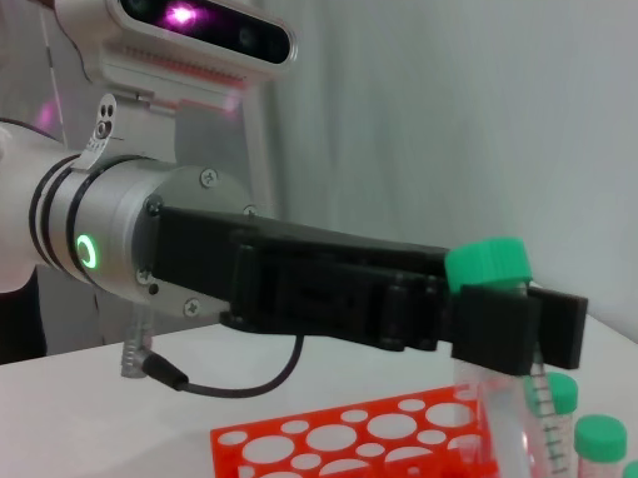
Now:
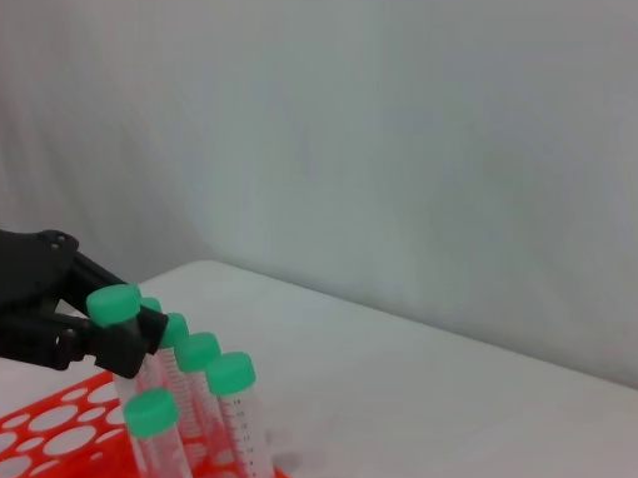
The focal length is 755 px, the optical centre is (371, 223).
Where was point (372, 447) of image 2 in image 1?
out of view
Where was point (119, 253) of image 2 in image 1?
[419, 235]
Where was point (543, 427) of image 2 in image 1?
out of view
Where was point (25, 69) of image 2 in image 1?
[380, 38]
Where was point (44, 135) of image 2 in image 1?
[379, 104]
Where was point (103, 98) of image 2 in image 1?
[453, 84]
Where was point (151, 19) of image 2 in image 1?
[538, 18]
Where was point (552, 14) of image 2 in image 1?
out of view
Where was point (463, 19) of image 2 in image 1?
out of view
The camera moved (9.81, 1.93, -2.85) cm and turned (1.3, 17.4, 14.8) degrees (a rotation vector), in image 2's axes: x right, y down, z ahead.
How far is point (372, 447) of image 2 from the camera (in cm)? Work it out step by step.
In image 1: out of view, so can't triangulate
Estimated depth ≈ 46.4 cm
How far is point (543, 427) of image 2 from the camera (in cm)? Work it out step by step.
In image 1: out of view, so can't triangulate
Estimated depth ≈ 45.6 cm
